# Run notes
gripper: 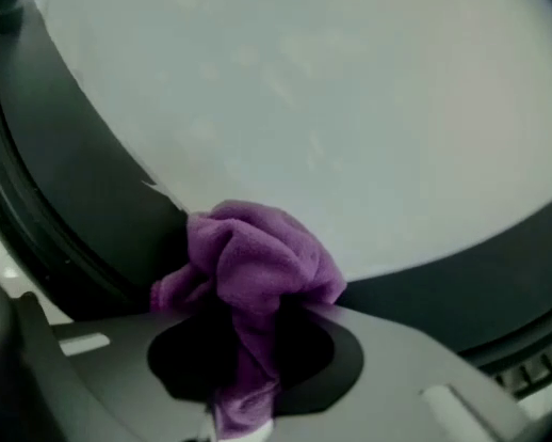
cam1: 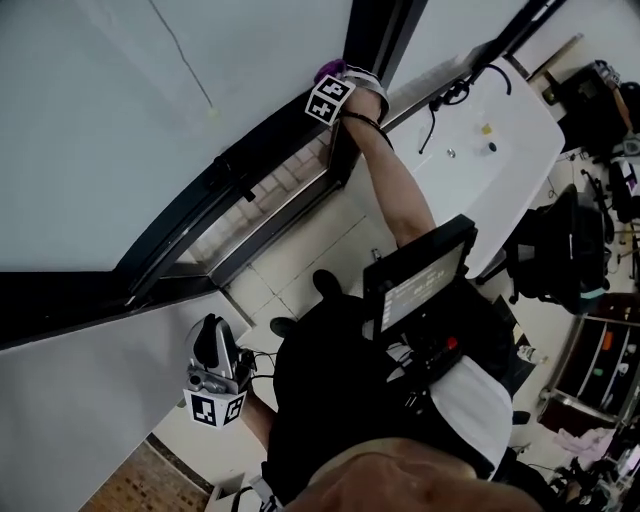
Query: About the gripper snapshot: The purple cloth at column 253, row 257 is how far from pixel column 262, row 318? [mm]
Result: Around 36 mm.
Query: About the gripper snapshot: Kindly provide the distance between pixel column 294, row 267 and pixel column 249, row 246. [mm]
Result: Around 27 mm.
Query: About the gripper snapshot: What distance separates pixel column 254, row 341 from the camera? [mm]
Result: Around 82 mm.
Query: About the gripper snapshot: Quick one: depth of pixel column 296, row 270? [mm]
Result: Around 85 mm.
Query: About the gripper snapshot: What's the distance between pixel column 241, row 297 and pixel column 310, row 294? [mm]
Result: Around 43 mm.
